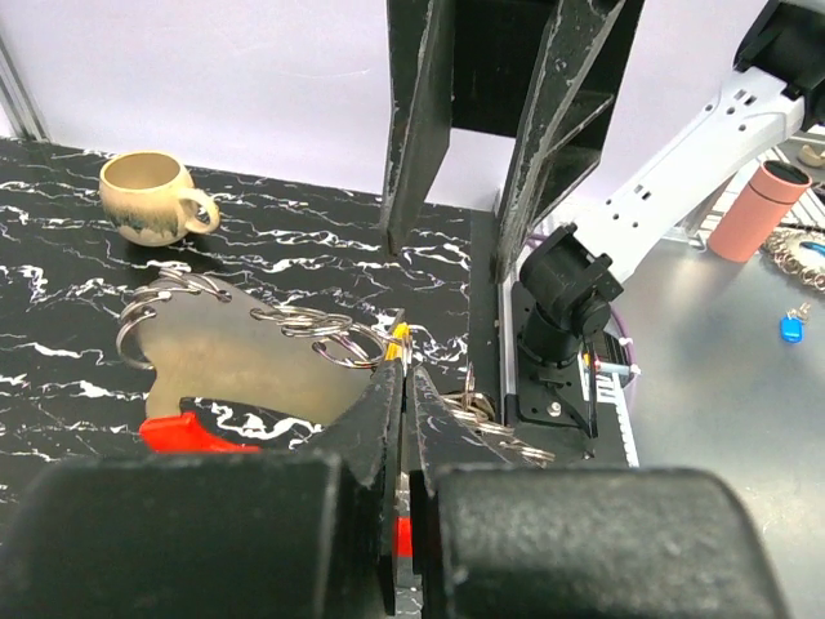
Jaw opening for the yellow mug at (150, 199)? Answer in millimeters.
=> Best guess: 98 mm.
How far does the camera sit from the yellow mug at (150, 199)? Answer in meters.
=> Depth: 0.544 m.
